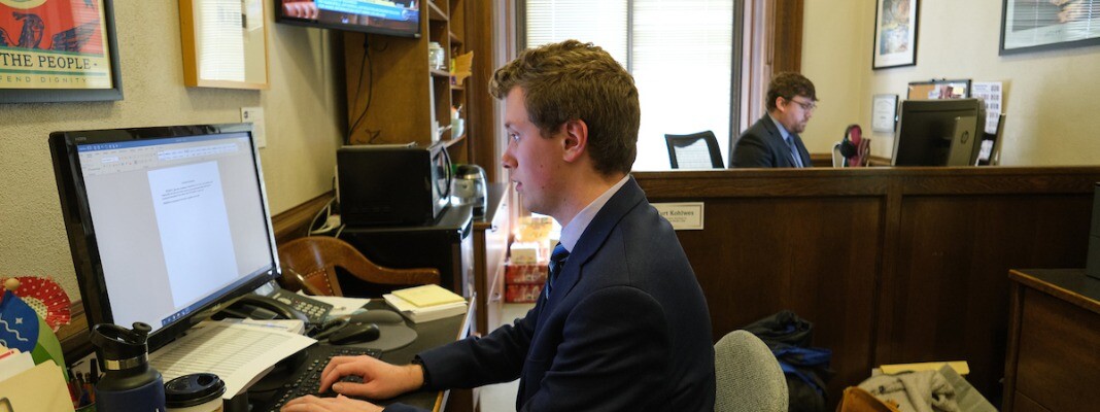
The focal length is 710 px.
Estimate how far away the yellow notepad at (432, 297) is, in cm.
173.2
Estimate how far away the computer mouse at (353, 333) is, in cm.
147.7
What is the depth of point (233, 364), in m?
1.223
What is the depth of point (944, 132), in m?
2.893
